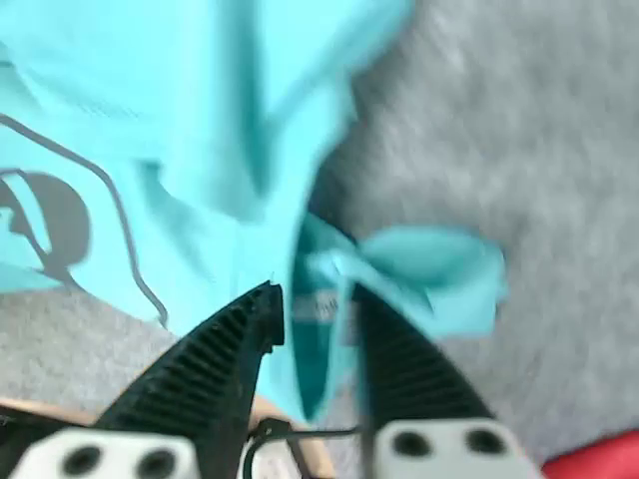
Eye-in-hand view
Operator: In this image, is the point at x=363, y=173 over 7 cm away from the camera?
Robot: Yes
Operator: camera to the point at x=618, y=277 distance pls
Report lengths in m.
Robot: 0.194
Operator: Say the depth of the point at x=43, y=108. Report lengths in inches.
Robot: 6.9
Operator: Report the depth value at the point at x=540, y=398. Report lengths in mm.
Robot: 239
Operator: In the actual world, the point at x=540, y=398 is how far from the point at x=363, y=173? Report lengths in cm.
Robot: 16.0
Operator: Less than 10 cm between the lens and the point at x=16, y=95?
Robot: No
